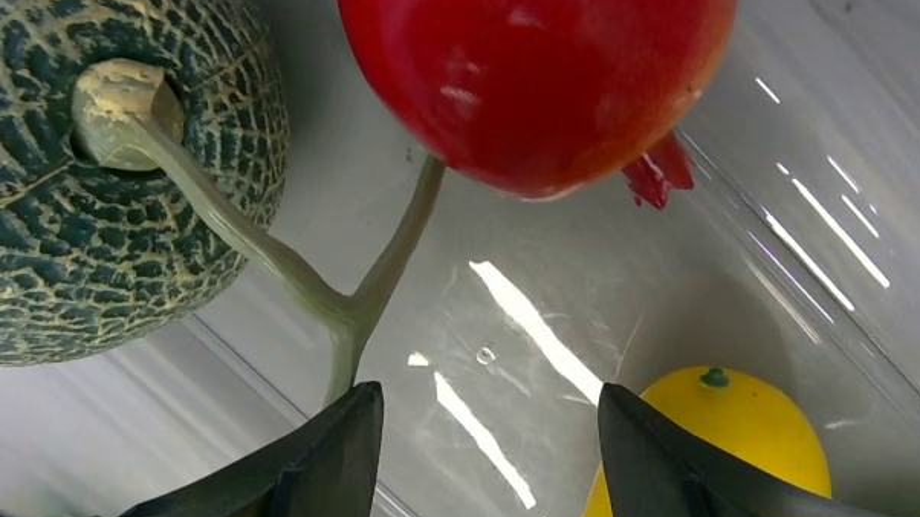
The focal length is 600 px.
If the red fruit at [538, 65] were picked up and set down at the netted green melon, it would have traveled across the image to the left.
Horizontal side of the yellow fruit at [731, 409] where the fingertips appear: left
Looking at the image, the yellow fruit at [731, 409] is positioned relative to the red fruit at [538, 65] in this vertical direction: down.
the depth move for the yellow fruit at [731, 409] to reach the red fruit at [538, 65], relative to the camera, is closer
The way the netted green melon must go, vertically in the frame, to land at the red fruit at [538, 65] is up.
